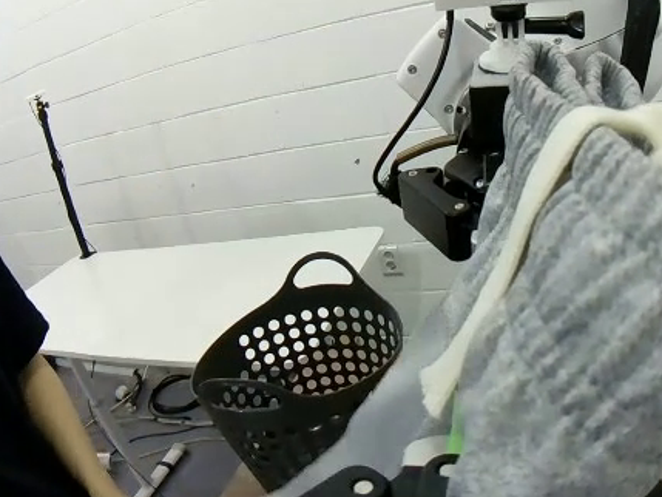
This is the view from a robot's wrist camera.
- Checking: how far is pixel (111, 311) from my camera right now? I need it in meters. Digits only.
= 1.33
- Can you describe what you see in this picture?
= A grey fabric garment with a cream drawstring hangs from a black and white robot gripper in front of me, with a dark perforated laundry basket, a white table, a white wall and part of a person in dark clothing also in view.
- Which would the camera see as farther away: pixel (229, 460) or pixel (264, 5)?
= pixel (229, 460)
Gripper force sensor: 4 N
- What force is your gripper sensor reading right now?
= My gripper force sensor reads 4 N.
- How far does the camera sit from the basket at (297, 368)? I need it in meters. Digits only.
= 0.73
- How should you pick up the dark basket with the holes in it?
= I should grip it by its looped handles and lift it gently, keeping it level.
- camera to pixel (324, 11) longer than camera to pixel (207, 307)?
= yes
